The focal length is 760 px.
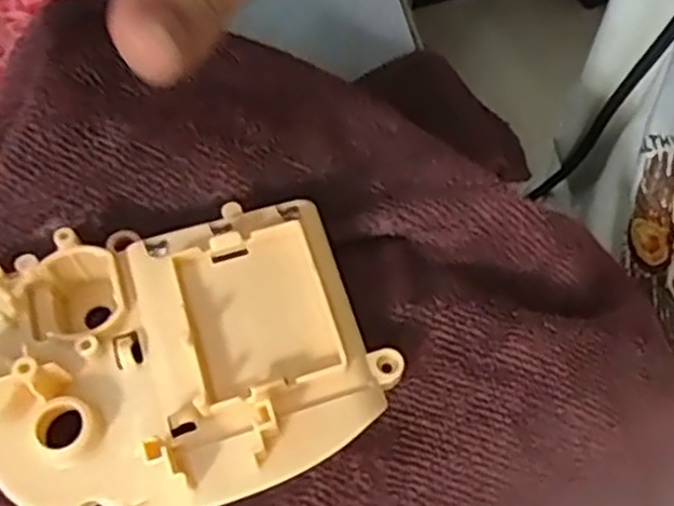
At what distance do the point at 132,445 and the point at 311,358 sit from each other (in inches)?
1.68

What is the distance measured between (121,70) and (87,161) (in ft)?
0.110

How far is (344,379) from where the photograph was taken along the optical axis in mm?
173

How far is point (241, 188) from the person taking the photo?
207 mm

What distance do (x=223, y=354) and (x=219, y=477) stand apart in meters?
0.027

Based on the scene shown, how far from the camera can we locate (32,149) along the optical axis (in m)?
0.206

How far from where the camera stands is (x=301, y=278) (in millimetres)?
185

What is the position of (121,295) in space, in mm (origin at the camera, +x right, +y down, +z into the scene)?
(-50, 10, 183)

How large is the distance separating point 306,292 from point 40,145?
82 mm

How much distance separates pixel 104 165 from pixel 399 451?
10.5 centimetres

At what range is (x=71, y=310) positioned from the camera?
0.653 feet

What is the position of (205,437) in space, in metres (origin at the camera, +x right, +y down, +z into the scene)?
(-0.028, 0.040, 0.167)

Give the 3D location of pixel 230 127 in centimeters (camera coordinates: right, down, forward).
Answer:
(-2.9, -3.5, 21.6)

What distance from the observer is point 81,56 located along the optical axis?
0.218 metres

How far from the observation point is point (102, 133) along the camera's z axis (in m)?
0.209

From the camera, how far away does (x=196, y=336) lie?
174mm

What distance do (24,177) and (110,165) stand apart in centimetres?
2.1

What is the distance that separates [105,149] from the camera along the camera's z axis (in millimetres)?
205
